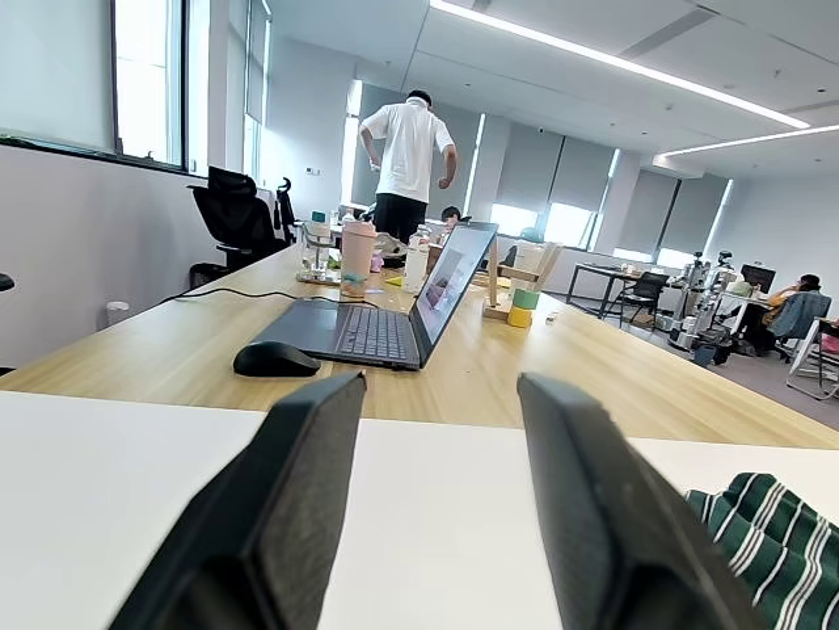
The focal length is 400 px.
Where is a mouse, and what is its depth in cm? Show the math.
Location: (264, 360)
Opposite edges: (235, 359), (317, 359)
Span in the image = 317 - 235 = 82 px
True span ≈ 9.0 cm
Depth = focal length · true span / span in the image = 400 · 9.0 / 82 = 43.9 cm
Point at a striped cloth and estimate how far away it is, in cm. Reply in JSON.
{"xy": [779, 545], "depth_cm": 25.4}
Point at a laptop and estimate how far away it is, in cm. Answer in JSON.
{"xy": [350, 334], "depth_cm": 61.1}
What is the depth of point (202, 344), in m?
0.49
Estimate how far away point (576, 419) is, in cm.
7.1
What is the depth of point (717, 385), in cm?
75.0
